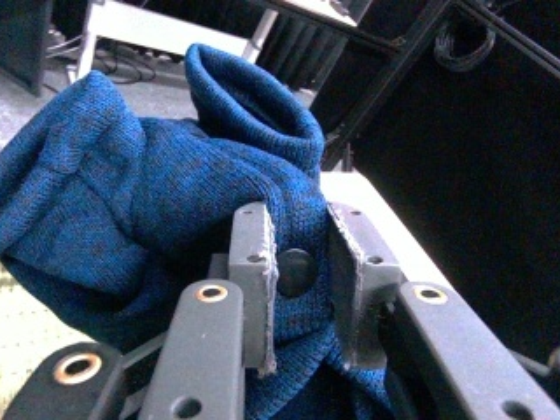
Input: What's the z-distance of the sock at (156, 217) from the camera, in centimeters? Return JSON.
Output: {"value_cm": 11.6}
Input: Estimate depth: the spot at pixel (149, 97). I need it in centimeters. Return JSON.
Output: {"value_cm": 183.4}
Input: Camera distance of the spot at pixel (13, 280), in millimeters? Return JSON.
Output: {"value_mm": 342}
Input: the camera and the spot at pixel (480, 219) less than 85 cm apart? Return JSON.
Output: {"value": false}
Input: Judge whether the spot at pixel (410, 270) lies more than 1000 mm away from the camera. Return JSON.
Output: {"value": false}
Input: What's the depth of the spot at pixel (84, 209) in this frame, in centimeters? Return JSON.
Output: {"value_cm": 12.4}
